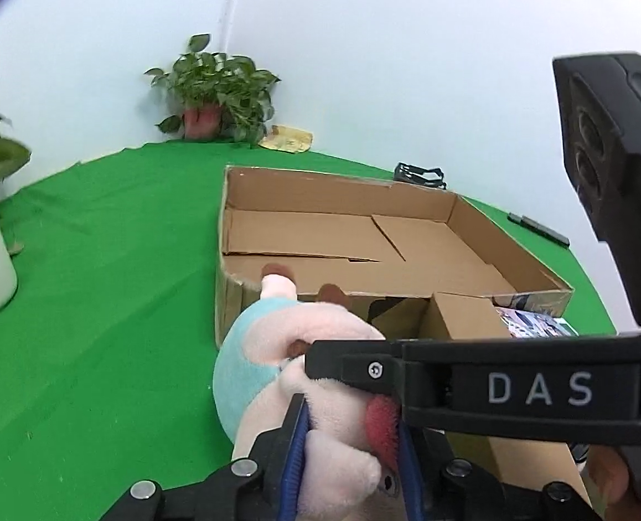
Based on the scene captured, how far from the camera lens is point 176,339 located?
0.298 metres

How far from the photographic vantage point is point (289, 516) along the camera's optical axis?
6.5 centimetres

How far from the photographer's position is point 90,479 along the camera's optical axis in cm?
15.4

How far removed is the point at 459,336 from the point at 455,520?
179mm

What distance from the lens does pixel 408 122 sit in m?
1.059

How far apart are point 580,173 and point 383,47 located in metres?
1.157

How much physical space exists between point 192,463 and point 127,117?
1152 millimetres

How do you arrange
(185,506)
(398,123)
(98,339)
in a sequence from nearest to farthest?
(185,506), (98,339), (398,123)

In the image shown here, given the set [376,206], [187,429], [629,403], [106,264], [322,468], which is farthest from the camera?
[376,206]

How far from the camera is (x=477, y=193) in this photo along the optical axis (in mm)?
1058

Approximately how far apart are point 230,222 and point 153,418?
1.074 feet

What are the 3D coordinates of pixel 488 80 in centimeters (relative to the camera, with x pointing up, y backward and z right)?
(60.6, -89.3, 51.6)

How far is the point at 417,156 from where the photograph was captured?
1.097 m

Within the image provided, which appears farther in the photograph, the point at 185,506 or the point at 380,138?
the point at 380,138

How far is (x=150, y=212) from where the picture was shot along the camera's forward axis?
538mm

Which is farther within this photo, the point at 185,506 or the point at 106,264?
the point at 106,264

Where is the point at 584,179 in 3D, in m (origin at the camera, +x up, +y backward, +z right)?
(0.026, -0.071, 0.071)

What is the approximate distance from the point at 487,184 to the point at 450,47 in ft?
1.607

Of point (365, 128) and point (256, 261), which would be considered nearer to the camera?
point (256, 261)

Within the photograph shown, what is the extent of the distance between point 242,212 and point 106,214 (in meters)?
0.259

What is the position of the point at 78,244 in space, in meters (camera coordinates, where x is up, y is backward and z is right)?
(0.038, -0.429, -0.372)

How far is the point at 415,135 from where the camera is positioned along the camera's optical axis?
1070 millimetres

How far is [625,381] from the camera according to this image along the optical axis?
0.031 m
